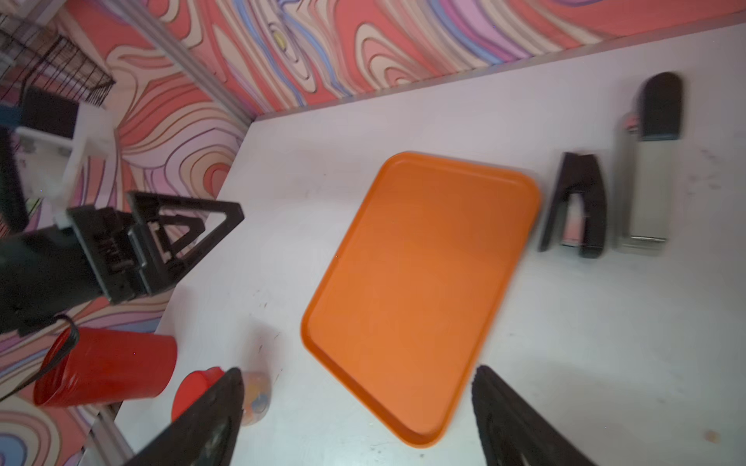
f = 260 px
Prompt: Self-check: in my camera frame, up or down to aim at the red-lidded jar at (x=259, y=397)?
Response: down

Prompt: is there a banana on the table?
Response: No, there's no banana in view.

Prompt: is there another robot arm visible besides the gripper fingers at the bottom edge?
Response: yes, on the left

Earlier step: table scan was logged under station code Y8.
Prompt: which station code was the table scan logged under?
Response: The table scan was logged under station code Y8.

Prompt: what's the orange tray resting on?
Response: the white tabletop

